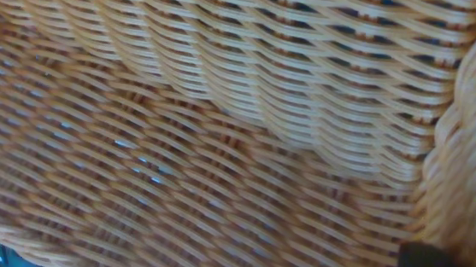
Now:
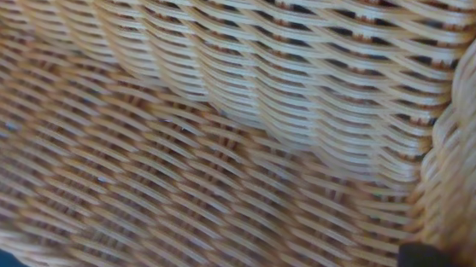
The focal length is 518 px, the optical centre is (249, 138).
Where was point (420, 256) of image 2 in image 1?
on the gripper
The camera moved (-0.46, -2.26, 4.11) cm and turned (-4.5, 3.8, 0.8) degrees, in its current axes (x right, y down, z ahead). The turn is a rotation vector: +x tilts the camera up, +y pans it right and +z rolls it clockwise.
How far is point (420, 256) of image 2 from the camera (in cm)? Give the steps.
Same point in image 1: it moves with the camera, so can't triangulate
Estimated depth: about 11.4 cm
